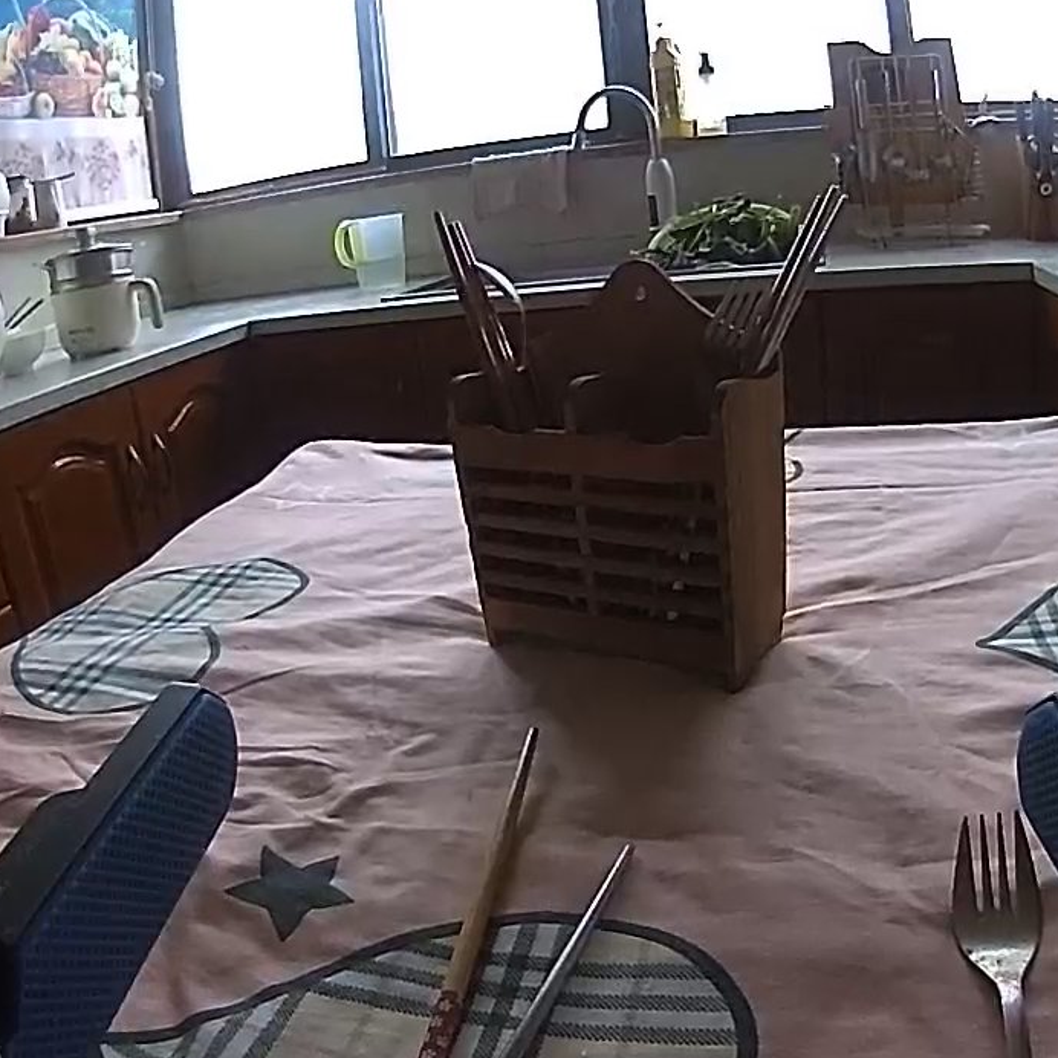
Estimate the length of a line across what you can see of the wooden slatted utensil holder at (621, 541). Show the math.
Real size ~ 18.3 cm
Edge pixels: (617, 277), (617, 653)
Size in the image = 653 - 277 = 376 px
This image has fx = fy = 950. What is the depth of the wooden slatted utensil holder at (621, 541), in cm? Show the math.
Distance = focal length * real size / size in the image = 950 * 18.3 / 376 = 46.2 cm
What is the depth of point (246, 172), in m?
2.451
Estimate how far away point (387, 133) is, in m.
2.336
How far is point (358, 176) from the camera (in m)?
2.236
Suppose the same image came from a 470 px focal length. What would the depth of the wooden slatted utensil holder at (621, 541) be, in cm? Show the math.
Distance = focal length * real size / size in the image = 470 * 18.3 / 376 = 22.9 cm
